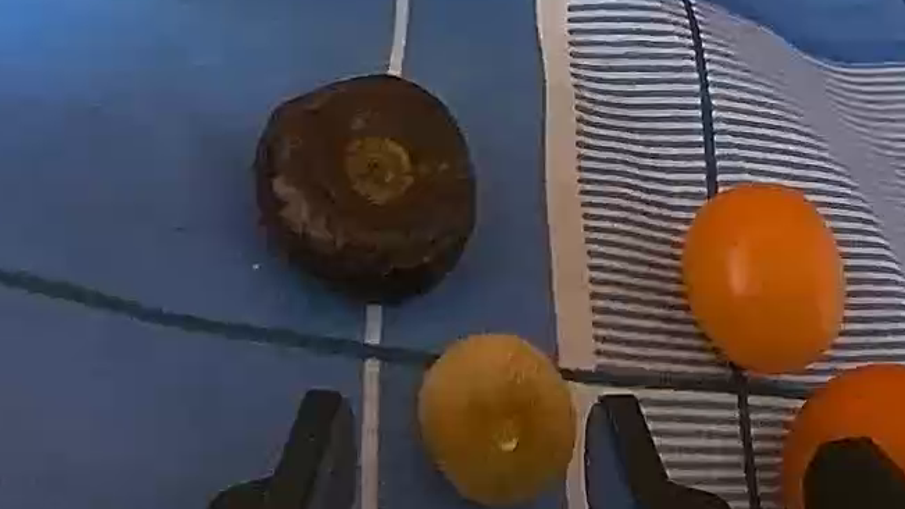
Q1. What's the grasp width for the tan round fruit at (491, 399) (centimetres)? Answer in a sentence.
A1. To fit around the tan round fruit at (491, 399), the fingers should spread 2.5 cm.

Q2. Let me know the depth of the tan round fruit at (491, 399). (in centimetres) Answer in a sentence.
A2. Seen from the camera, the tan round fruit at (491, 399) lies at a depth of 13.2 cm.

